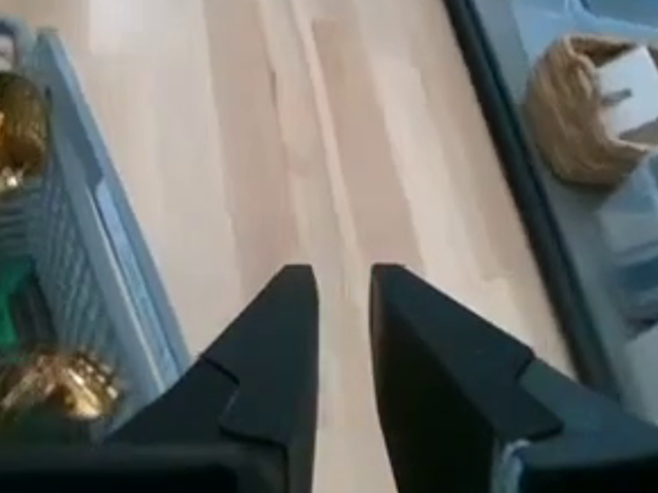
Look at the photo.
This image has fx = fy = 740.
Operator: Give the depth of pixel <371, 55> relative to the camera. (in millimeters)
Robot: 636 mm
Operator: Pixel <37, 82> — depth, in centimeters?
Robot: 28.6 cm
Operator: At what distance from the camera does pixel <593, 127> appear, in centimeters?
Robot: 171.7 cm
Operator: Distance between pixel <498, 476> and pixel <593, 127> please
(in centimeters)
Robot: 177.7 cm
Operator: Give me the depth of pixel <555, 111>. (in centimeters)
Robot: 179.5 cm
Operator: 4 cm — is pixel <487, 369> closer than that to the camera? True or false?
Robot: False
